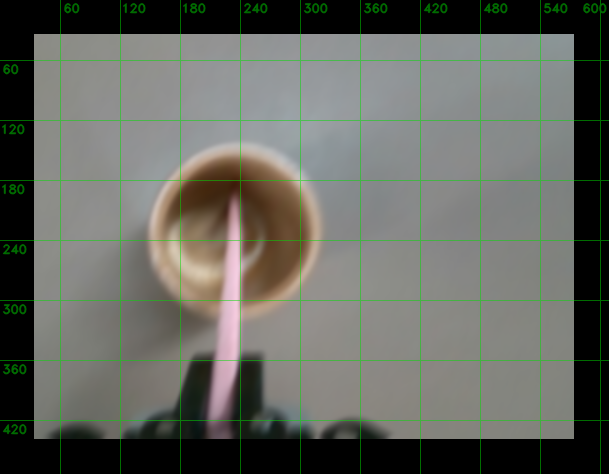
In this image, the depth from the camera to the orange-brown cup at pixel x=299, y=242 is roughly 0.276 m.
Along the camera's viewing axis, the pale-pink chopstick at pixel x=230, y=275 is 0.207 m out.
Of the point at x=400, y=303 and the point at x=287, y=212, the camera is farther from the point at x=400, y=303.
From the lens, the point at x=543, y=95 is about 0.401 m away.
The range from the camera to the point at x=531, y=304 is 0.397 m.
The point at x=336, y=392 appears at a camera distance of 0.363 m.
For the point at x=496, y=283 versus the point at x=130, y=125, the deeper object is the point at x=496, y=283.
